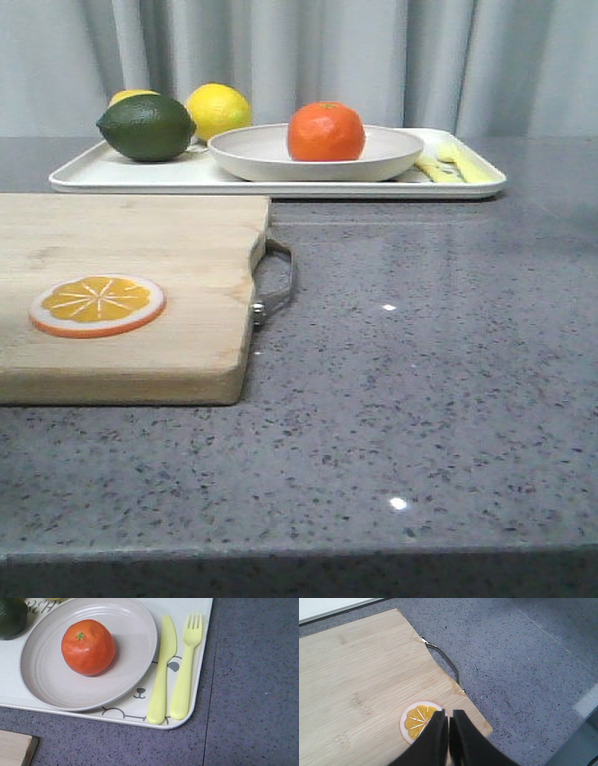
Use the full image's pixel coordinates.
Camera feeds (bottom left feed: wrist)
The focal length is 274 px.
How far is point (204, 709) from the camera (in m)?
0.335
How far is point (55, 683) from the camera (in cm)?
40.0
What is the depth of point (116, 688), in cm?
37.2
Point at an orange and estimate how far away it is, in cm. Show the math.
Pixel: (88, 647)
Opposite edges: (71, 626), (105, 669)
Size in the image = sqrt((105 - 71)^2 + (669 - 626)^2) = 55 px
Physical size: about 7.0 cm
Distance from the camera = focal length * physical size / size in the image = 274 * 7.0 / 55 = 34.9 cm
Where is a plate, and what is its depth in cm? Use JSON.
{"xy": [127, 663], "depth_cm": 38.7}
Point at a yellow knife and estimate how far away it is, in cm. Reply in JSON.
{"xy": [160, 675], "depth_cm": 36.3}
